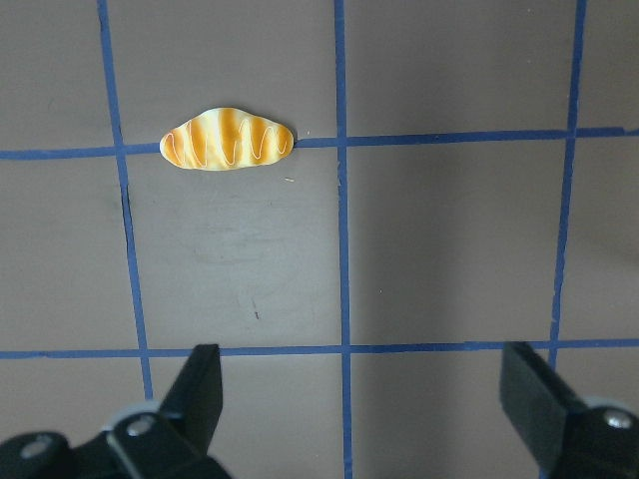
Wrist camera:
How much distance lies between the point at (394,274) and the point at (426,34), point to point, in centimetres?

~25.3 cm

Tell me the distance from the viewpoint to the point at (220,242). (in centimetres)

~52.2 cm

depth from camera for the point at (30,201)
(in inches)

~20.3 in

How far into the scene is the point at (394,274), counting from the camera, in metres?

~0.525 m

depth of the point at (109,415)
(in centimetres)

~57.5 cm

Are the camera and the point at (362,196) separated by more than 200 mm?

yes

